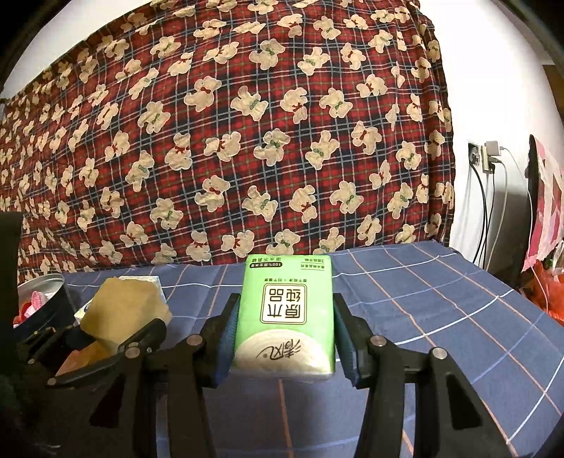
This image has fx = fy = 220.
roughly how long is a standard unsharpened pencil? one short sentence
A standard unsharpened pencil is about 19 cm long.

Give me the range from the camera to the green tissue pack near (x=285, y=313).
approximately 3.9 inches

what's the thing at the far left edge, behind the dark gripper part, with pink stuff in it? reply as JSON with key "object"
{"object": "dark bowl"}

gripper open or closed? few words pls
partly open, around an object

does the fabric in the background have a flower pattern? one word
Yes

